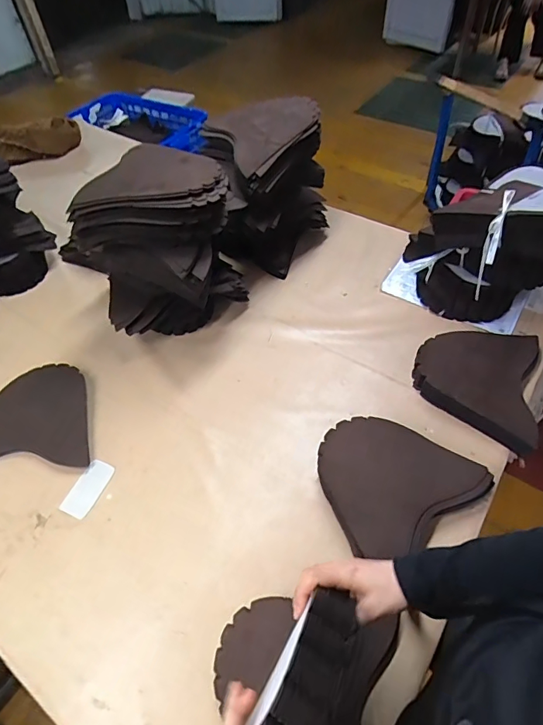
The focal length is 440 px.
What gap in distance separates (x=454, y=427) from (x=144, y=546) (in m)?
0.56

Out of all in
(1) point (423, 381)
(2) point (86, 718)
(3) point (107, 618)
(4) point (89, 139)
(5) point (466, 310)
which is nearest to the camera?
(2) point (86, 718)

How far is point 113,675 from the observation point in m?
0.59

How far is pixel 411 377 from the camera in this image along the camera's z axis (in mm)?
849

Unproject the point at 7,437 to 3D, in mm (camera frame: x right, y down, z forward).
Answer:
(-488, 138, 809)

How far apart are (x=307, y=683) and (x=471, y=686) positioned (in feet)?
0.45

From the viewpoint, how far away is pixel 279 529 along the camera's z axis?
0.69 meters

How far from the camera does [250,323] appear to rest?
0.96m

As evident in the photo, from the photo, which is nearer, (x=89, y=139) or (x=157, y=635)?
(x=157, y=635)

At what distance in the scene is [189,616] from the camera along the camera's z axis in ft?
2.08

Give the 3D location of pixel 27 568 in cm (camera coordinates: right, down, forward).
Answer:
(-37.8, 31.9, 67.8)

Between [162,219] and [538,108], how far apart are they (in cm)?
221.5

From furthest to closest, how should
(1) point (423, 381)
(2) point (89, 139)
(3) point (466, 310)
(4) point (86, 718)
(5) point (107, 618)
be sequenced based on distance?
(2) point (89, 139) > (3) point (466, 310) > (1) point (423, 381) > (5) point (107, 618) > (4) point (86, 718)

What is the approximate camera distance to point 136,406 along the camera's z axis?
0.84 m

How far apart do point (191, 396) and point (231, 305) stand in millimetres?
238

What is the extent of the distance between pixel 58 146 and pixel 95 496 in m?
1.19

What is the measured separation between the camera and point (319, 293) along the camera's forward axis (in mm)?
1018

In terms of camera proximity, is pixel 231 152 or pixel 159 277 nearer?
pixel 159 277

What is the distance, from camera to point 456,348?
839mm

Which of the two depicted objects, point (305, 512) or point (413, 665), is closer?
point (413, 665)

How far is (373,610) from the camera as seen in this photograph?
454 mm

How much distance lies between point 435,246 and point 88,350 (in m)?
0.75

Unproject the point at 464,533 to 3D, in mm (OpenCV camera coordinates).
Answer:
(308, 272, 696)
